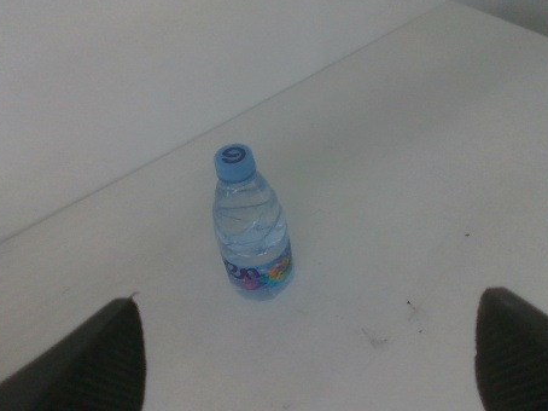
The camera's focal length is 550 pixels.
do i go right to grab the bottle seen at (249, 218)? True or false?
false
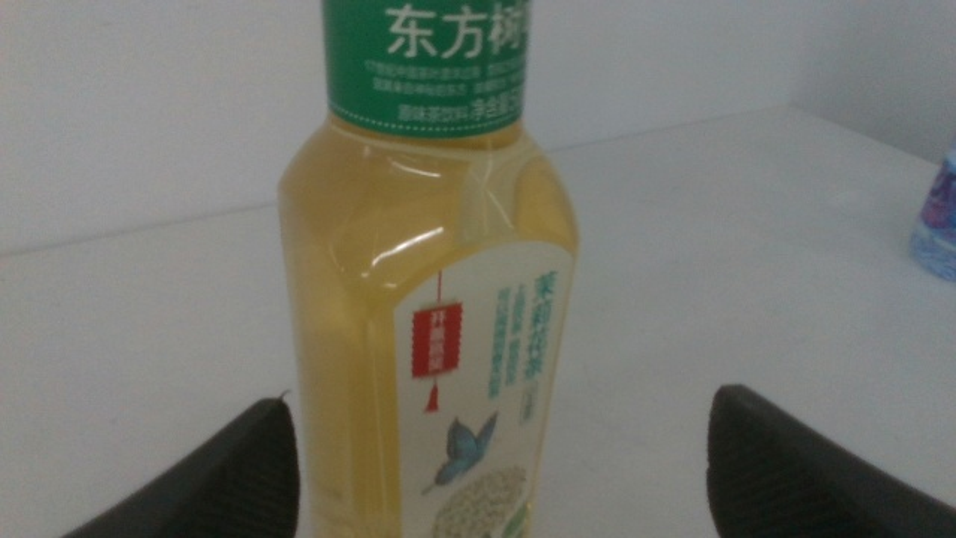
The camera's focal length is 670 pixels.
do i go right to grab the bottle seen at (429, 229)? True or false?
false
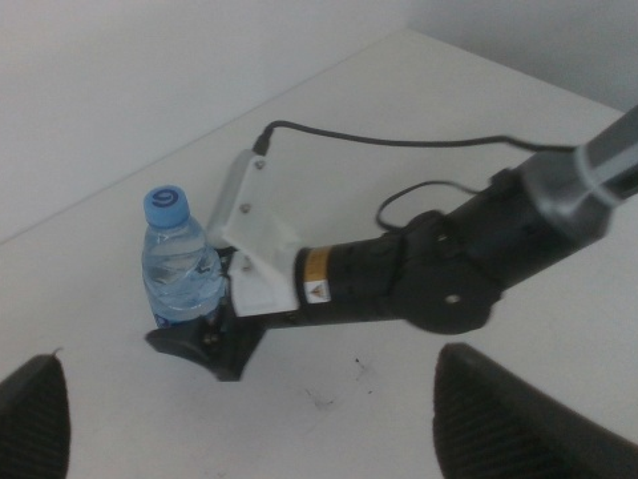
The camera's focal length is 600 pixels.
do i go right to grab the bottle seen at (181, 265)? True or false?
false
